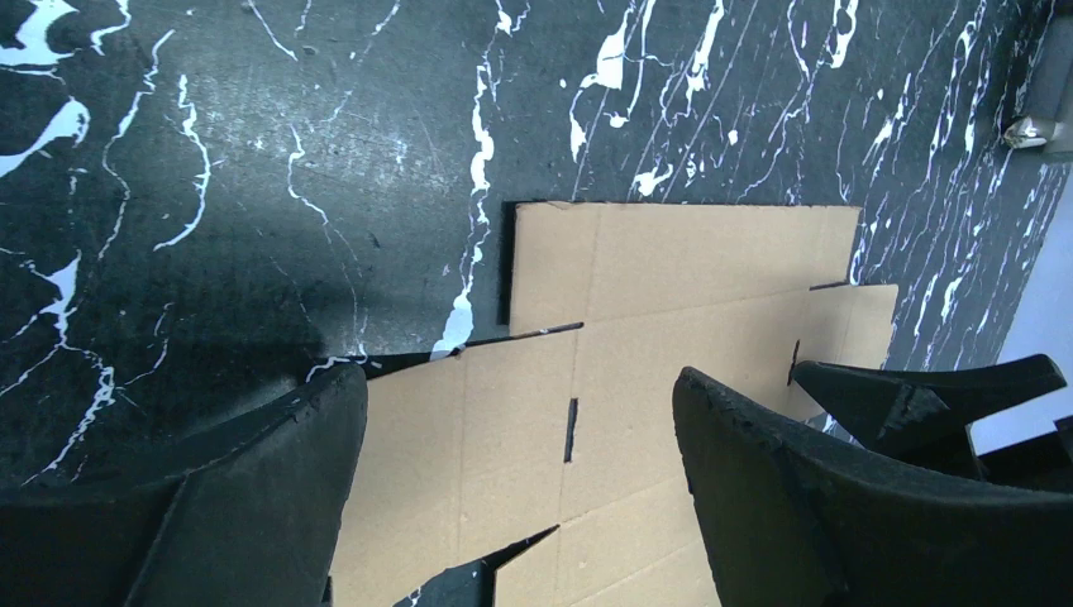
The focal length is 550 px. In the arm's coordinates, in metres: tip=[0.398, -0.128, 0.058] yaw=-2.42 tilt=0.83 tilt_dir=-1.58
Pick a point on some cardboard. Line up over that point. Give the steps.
Cardboard: at (683, 281)
Where the gripper would land: (445, 333)
Error right in the picture: about 0.120 m
Error up in the picture: about 0.001 m
Picture right, in the arm's axes = (cos(yaw), sin(yaw)) = (cos(-2.42), sin(-2.42)) = (-0.751, -0.661)
Picture up, in the arm's axes = (-sin(yaw), cos(yaw)) = (0.661, -0.751)
Move = error right * picture right + error up * picture up = 0.120 * (-0.751, -0.661) + 0.001 * (0.661, -0.751) = (-0.089, -0.080) m
New position = tip + move = (0.398, -0.128) + (-0.089, -0.080) = (0.309, -0.208) m
Length of the move = sqrt((-0.089)^2 + (-0.080)^2) = 0.120 m
Lined up to begin with (within 0.02 m)? 0.120 >= 0.02, so no
